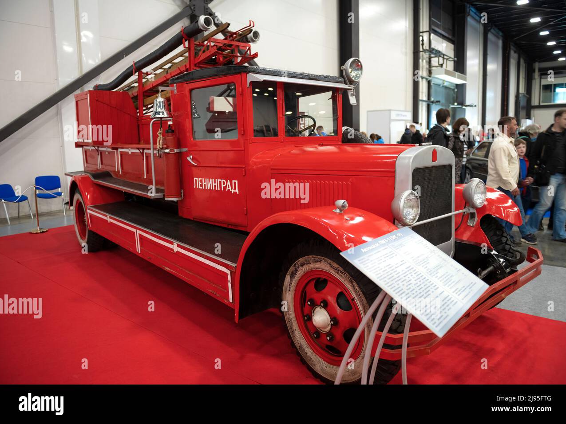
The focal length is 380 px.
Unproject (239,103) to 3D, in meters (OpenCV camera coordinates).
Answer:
(-0.35, -0.87, 3.07)

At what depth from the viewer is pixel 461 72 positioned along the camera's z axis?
19.5 meters

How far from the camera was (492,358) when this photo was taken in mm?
2538

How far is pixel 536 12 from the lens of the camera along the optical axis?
1931cm

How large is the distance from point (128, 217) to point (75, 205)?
1.77 meters

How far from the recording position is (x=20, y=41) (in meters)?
6.97

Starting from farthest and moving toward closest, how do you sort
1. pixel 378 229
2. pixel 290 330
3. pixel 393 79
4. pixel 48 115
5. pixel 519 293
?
pixel 393 79
pixel 48 115
pixel 519 293
pixel 290 330
pixel 378 229

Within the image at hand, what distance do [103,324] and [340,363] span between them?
198cm

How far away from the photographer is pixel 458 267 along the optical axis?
78.5 inches

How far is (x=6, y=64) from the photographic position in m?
6.84

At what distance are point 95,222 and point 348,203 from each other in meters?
3.45

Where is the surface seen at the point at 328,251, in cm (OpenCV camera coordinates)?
(26, 23, 220)

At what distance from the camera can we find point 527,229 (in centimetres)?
524

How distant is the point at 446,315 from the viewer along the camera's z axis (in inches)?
64.9

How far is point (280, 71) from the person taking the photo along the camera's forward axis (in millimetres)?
3088

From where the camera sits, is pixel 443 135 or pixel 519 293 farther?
pixel 443 135

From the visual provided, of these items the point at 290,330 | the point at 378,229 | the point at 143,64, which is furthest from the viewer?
the point at 143,64

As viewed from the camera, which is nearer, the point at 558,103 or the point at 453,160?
the point at 453,160

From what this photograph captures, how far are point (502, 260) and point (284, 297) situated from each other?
1589mm

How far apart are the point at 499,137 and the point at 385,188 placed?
10.7 feet

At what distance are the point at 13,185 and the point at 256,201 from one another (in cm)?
635

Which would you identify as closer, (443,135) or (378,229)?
(378,229)
